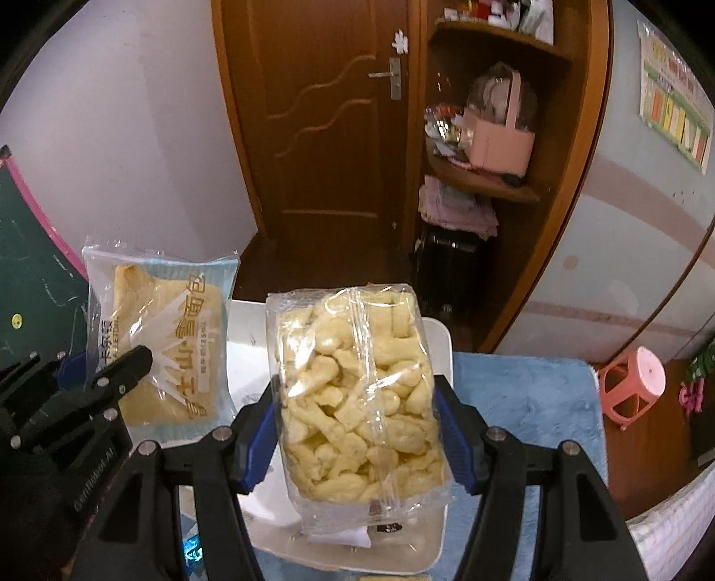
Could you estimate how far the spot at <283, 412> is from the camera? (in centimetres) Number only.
9.7
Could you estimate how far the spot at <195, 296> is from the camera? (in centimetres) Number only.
17.0
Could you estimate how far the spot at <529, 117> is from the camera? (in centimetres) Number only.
48.9
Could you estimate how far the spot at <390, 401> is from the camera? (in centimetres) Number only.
9.6
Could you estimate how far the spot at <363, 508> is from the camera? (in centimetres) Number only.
8.7
